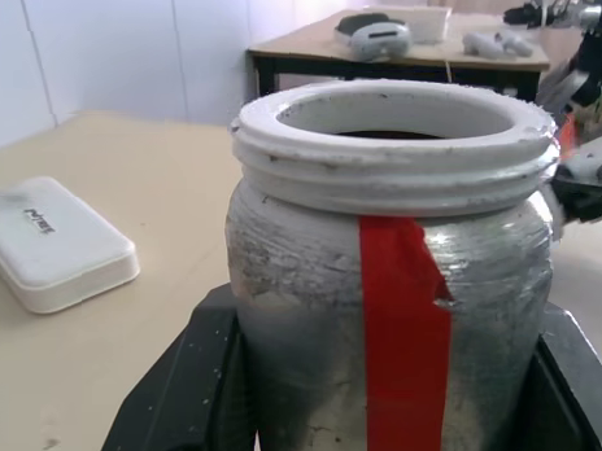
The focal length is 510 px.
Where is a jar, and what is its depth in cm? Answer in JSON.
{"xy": [397, 336], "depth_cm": 5.9}
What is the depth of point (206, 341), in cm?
7.0
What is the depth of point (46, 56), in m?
0.702
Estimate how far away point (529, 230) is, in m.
0.063
